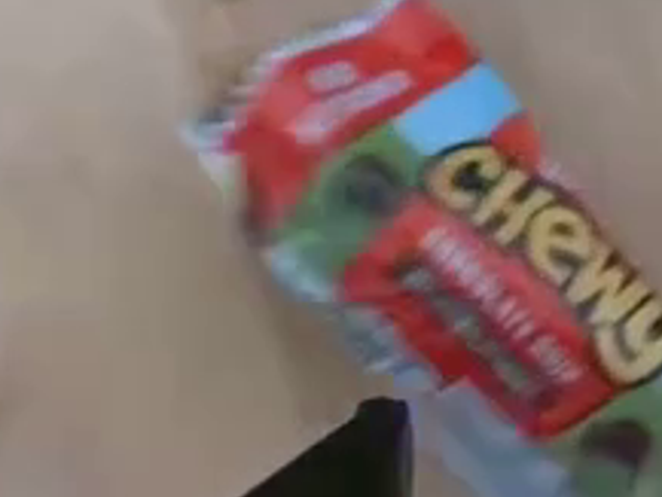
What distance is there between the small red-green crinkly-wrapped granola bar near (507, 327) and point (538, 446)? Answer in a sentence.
The segment joining the small red-green crinkly-wrapped granola bar near (507, 327) and point (538, 446) has a length of 0.014 m.
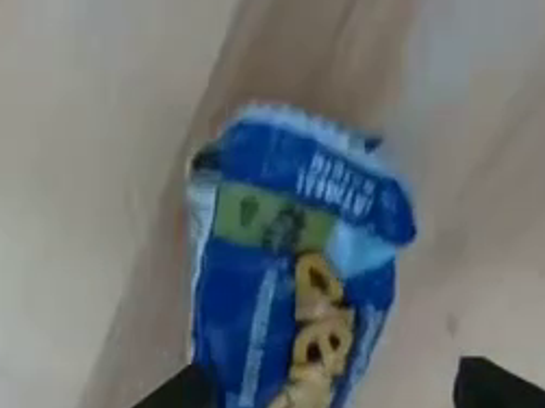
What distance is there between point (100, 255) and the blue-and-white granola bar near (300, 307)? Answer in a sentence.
The segment joining point (100, 255) and the blue-and-white granola bar near (300, 307) has a length of 0.039 m.
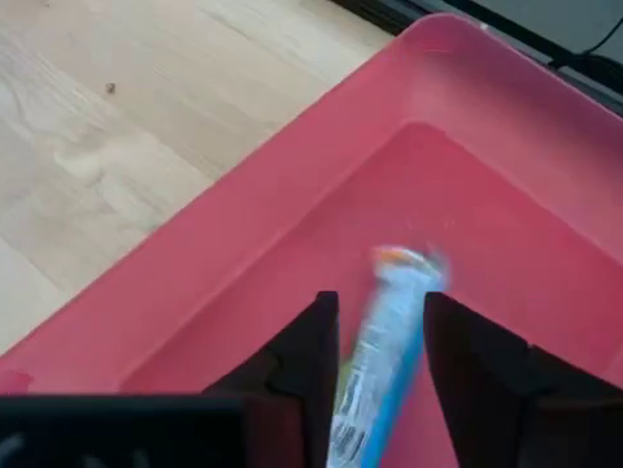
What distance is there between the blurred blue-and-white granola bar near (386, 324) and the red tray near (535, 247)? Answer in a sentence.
The segment joining the blurred blue-and-white granola bar near (386, 324) and the red tray near (535, 247) has a length of 0.108 m.
